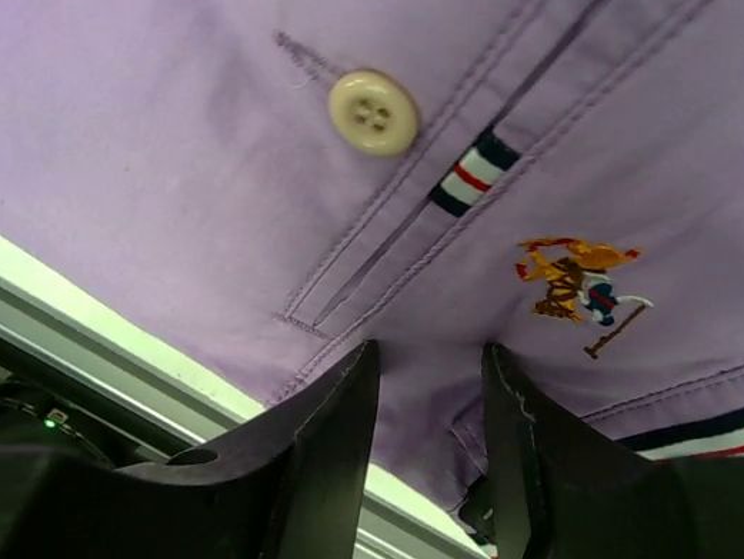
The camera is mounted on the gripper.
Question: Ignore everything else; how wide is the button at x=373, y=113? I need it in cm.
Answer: 1.7 cm

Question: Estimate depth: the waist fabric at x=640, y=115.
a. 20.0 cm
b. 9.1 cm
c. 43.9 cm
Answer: b

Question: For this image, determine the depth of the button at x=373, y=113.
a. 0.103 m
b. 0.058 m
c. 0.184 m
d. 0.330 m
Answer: a

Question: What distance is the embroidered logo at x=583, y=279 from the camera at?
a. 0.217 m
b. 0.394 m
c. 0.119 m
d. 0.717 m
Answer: c

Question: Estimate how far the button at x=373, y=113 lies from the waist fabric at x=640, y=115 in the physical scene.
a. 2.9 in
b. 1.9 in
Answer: b

